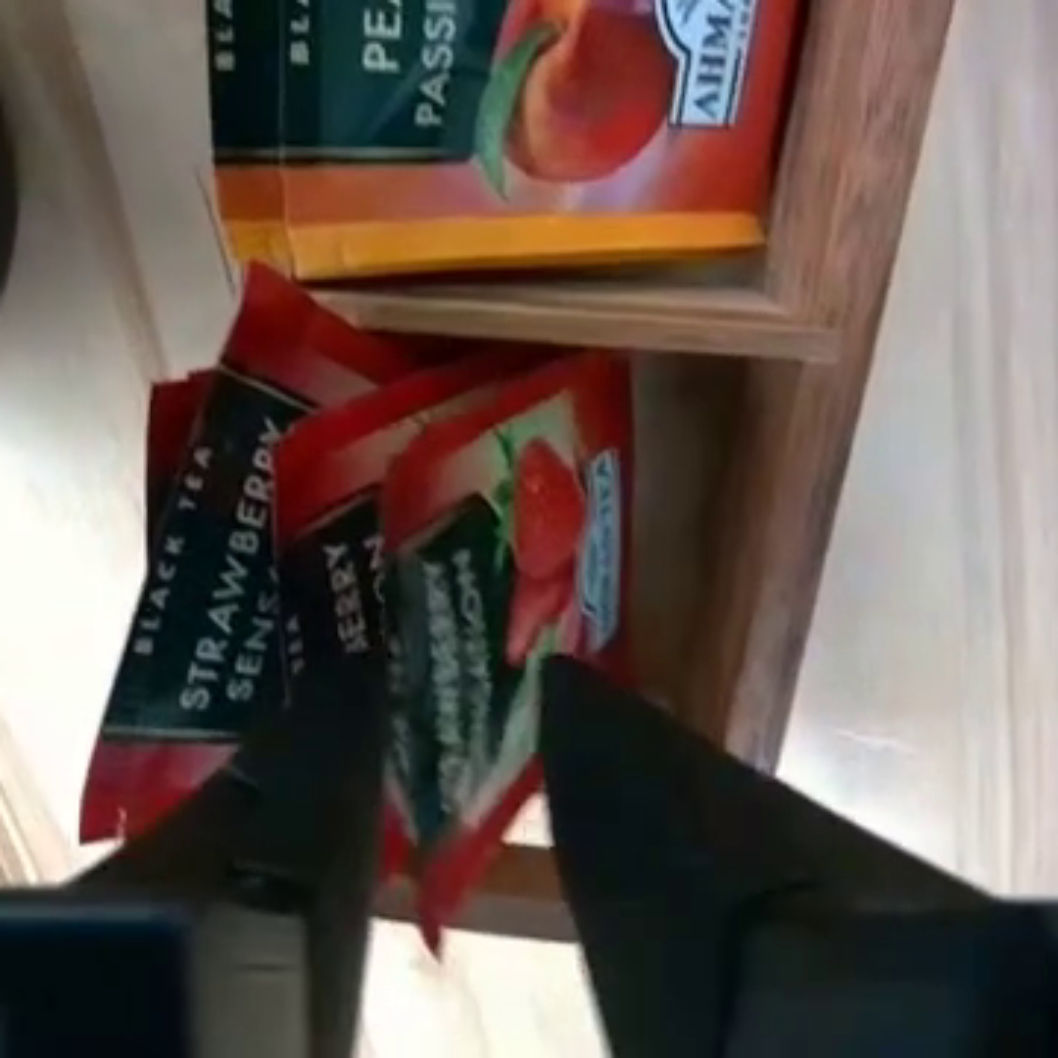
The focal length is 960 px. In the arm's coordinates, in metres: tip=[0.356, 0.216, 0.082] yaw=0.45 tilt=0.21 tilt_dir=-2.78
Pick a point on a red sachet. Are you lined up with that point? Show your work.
Red sachet: at (474, 794)
Spot straight below the gripper: (479, 703)
Gap right in the image: about 0.000 m
Gap up in the image: about -0.011 m
Image right, in the arm's axes = (cos(yaw), sin(yaw)) = (cos(0.45), sin(0.45)) = (0.900, 0.435)
Image up, in the arm's axes = (-sin(yaw), cos(yaw)) = (-0.435, 0.900)
Move = gap right * image right + gap up * image up = 0.000 * (0.900, 0.435) + (-0.011) * (-0.435, 0.900) = (0.005, -0.010) m
New position = tip + move = (0.356, 0.216) + (0.005, -0.010) = (0.361, 0.206) m
Distance to move = sqrt(0.005^2 + (-0.010)^2) = 0.011 m
Lined up (within 0.02 m)? 0.011 < 0.02, so yes
